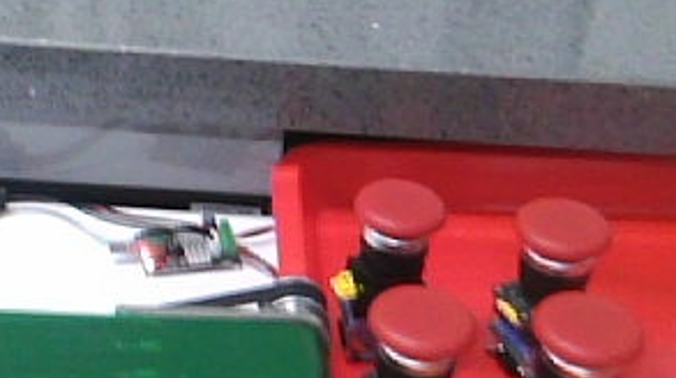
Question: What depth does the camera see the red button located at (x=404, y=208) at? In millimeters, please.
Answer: 462 mm

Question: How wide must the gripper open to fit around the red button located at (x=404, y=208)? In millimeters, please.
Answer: 36 mm

